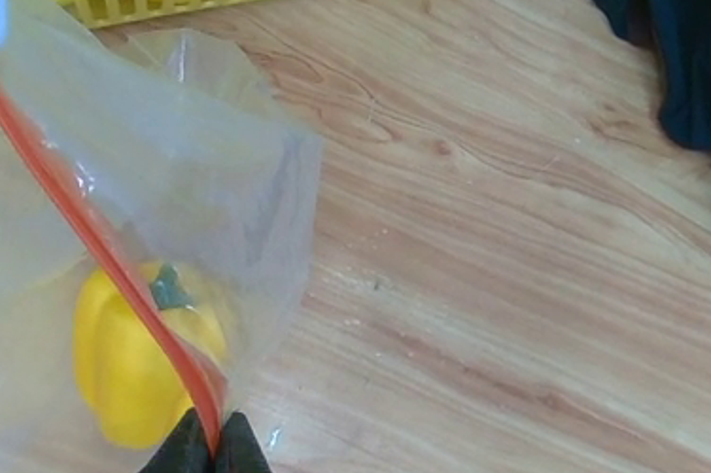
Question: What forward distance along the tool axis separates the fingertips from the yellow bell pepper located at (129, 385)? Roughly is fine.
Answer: 0.11 meters

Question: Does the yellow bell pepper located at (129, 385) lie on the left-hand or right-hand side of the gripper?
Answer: left

